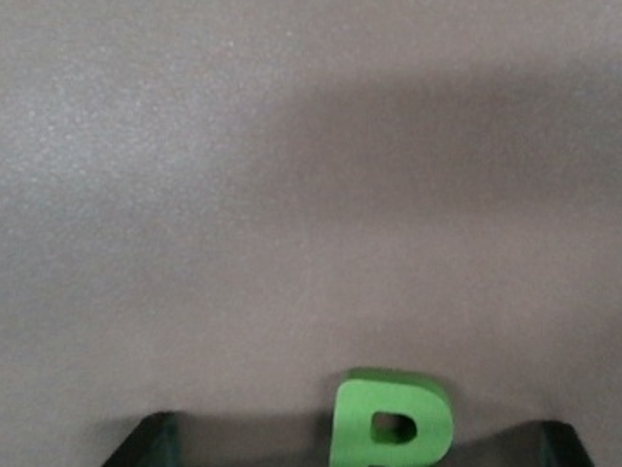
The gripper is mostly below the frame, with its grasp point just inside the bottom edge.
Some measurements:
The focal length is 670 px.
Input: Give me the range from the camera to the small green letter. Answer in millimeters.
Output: 144 millimeters.
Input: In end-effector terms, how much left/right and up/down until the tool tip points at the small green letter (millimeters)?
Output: Right: 9 millimeters, then up: 19 millimeters.
